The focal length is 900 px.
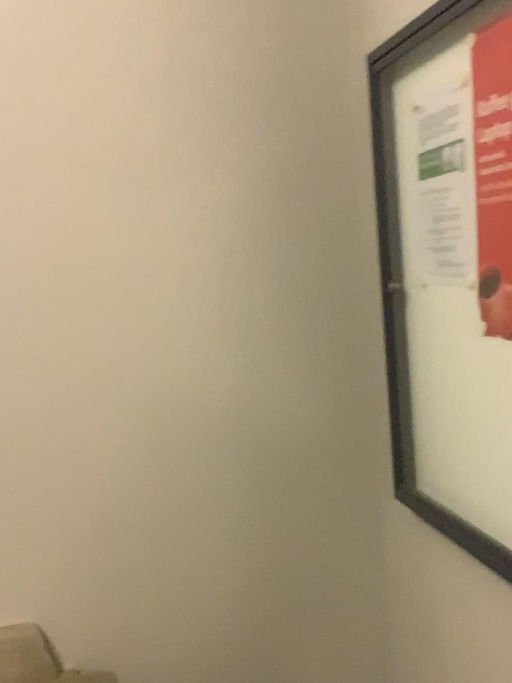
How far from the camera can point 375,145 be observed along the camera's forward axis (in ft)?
7.47

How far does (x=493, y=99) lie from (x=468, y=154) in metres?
0.15

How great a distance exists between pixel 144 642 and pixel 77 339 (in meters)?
0.87

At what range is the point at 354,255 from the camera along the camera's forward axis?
256cm

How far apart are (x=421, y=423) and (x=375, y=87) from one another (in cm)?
85

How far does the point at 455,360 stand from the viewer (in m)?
1.99

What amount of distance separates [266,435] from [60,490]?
583 mm

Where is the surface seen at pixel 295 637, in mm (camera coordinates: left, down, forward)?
(-117, 873, 2622)

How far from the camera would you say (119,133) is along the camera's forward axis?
2.42 metres

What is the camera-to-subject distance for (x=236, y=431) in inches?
100

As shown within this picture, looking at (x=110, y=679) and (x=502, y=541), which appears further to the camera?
(x=110, y=679)

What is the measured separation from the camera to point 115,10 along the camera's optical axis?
2395 mm

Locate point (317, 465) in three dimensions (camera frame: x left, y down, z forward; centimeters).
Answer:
(-18, 36, 259)

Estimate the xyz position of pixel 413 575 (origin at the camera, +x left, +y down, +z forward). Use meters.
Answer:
(-0.43, 0.64, 2.44)

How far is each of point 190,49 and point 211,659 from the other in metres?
1.70

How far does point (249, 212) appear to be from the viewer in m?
2.50

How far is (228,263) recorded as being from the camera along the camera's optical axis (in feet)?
8.22

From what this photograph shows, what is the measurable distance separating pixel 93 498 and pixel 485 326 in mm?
1219

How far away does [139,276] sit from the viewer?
2.46m
